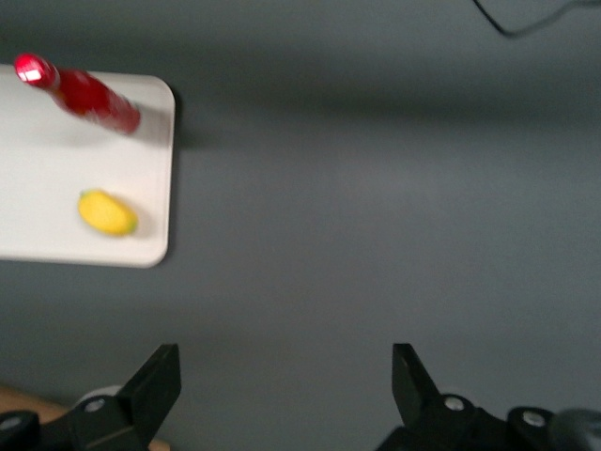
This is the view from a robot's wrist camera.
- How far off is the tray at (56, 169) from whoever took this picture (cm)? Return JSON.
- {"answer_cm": 52.0}
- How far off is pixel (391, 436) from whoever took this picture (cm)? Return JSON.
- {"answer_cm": 7.6}
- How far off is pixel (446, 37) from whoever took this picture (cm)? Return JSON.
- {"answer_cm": 54.2}
